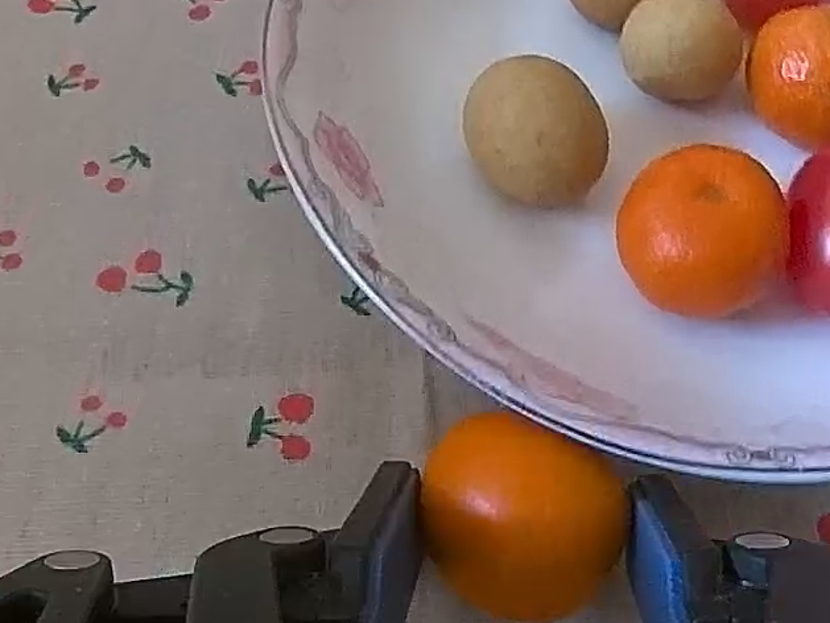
the orange @ (520,511) z-depth (m): 0.137
object width the orange @ (520,511) (m): 0.031
